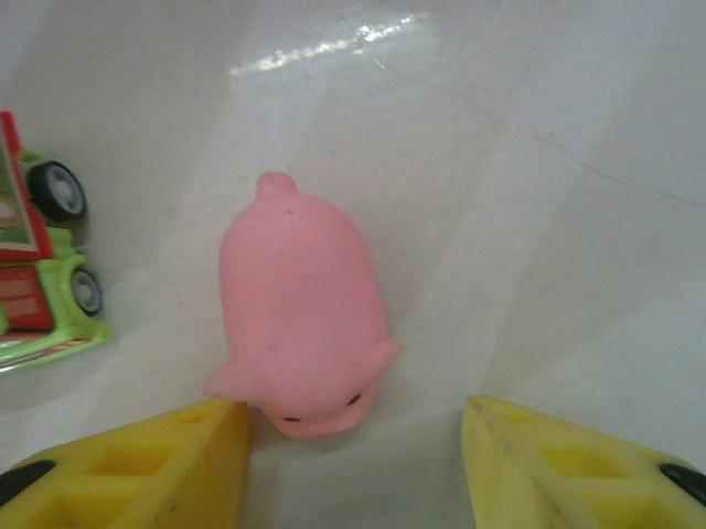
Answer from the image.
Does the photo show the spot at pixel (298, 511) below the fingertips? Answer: yes
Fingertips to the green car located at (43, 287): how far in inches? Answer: 2.7 inches
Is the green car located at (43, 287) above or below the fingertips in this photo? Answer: above
